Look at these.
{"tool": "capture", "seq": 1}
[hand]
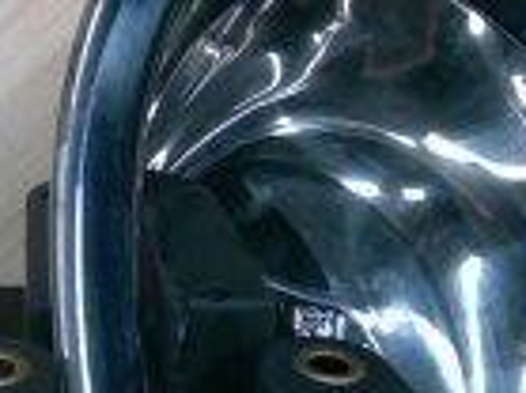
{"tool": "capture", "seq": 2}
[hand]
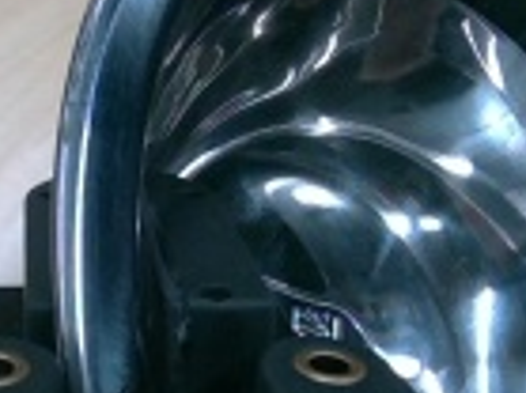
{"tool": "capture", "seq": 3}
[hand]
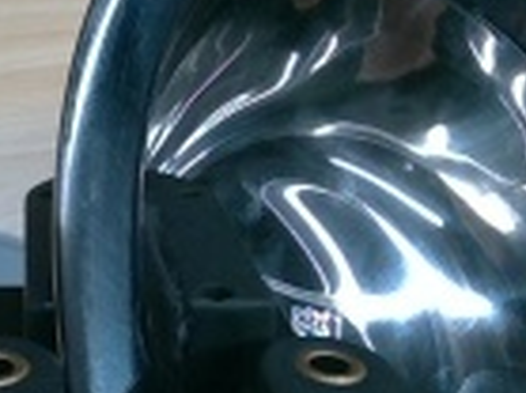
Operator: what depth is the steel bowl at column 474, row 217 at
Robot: 188mm
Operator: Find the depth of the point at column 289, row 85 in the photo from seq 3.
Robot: 174mm
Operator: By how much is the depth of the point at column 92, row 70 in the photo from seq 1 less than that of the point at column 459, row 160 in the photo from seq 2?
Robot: 99mm
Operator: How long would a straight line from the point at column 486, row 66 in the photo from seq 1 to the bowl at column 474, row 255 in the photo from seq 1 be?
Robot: 39mm
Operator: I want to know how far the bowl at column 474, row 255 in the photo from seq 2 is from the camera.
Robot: 191mm
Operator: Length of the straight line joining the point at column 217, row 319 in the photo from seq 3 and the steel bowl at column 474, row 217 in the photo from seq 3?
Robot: 115mm
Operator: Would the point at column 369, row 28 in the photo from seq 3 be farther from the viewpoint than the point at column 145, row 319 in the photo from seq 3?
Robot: Yes
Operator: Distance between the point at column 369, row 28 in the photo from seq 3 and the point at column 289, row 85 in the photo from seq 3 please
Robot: 20mm
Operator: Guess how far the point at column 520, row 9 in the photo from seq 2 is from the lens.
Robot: 187mm
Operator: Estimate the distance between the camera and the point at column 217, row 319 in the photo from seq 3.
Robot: 83mm
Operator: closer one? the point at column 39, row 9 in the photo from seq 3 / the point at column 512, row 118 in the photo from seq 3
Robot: The point at column 512, row 118 in the photo from seq 3
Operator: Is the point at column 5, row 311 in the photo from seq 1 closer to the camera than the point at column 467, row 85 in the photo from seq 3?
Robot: Yes
